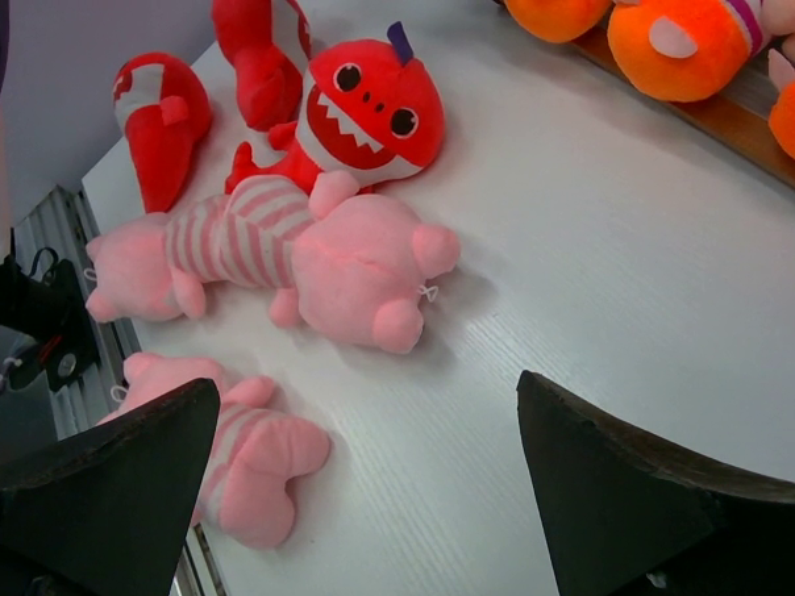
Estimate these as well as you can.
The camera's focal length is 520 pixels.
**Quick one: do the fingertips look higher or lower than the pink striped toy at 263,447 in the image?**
higher

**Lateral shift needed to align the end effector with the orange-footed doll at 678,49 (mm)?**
right by 174 millimetres

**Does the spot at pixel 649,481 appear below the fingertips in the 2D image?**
yes

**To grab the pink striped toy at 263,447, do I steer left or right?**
left

